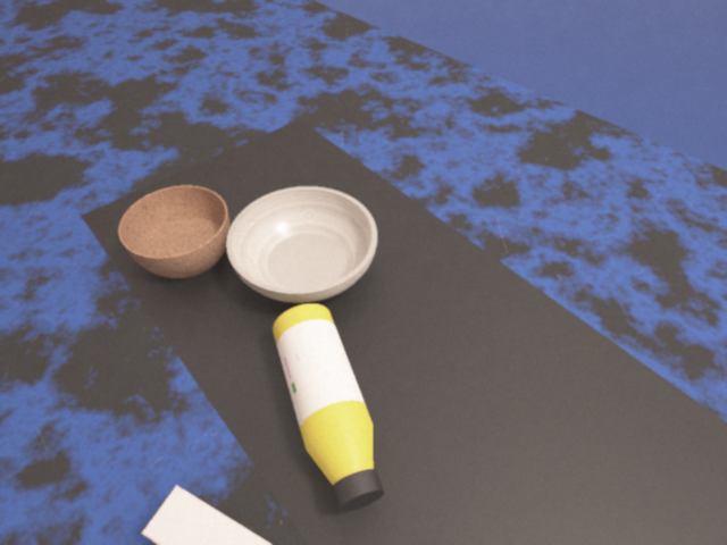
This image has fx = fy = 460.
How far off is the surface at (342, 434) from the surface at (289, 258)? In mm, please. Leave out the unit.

189

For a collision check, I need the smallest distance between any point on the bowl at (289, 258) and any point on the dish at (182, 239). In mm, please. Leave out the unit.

7

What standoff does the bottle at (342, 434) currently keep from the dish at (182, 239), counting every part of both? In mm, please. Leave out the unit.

99

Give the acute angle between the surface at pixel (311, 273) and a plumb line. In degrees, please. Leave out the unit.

90

